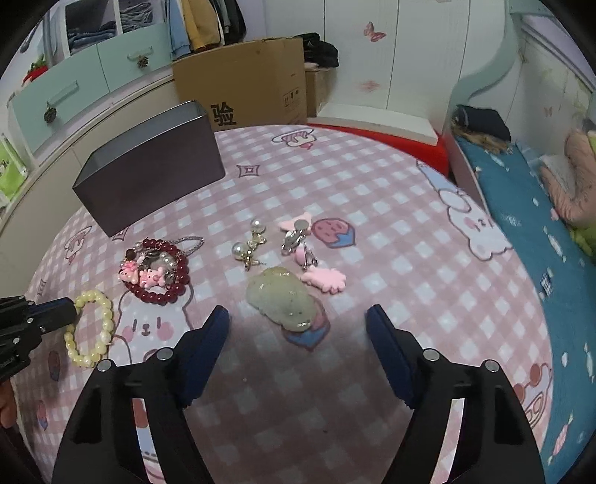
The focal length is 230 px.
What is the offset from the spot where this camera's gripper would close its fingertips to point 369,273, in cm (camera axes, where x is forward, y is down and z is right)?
(1.0, -2.2, 4.3)

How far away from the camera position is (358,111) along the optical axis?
108.7 centimetres

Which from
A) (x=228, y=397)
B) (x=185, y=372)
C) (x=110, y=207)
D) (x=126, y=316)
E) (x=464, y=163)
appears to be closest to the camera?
(x=185, y=372)

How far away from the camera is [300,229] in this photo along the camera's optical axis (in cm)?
16.0

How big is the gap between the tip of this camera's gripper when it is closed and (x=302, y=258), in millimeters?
35

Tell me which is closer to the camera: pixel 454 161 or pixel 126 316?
pixel 126 316

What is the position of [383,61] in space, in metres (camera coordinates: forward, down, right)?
(0.901, -1.052, 0.469)

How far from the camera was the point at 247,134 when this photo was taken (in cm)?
26.7

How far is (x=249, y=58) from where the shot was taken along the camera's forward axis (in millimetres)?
528

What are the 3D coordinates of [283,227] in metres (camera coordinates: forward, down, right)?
(0.161, -0.015, -0.011)

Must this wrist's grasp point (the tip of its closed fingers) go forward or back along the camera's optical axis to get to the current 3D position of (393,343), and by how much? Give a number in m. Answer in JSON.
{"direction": "back", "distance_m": 0.047}

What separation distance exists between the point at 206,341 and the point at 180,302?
2.39 inches

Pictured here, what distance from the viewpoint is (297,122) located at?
874mm

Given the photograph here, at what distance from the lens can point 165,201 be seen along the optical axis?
0.190m

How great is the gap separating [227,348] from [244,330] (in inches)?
0.58

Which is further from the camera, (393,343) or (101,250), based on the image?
(101,250)

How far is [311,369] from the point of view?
0.107m

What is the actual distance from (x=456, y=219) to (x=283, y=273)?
0.152 m

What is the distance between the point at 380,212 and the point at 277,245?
84 mm

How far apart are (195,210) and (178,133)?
69mm

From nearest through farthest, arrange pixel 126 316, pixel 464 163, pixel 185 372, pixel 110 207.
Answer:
pixel 185 372, pixel 126 316, pixel 110 207, pixel 464 163

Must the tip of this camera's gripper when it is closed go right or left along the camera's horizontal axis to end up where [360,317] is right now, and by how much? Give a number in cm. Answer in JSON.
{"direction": "right", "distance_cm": 3.3}

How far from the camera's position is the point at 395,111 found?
112.3 centimetres

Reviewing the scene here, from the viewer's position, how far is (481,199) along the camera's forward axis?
0.644m

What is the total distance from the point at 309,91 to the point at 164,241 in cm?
109.0

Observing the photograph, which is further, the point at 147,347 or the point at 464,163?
the point at 464,163

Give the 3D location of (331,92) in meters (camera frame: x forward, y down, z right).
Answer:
(1.160, -0.957, 0.197)
